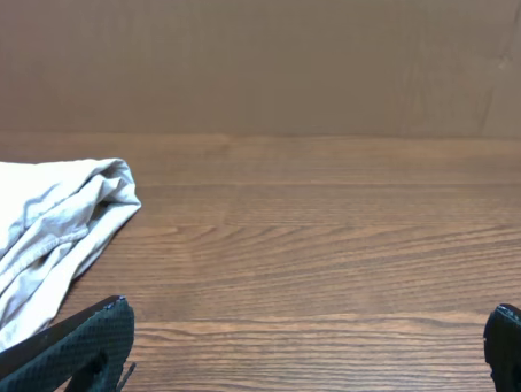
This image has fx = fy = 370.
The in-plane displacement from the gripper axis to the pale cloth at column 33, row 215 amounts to 23 centimetres to the left and 8 centimetres down.
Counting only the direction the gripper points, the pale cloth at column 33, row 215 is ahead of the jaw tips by 19 centimetres.
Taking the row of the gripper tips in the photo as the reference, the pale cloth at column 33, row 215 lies above it.
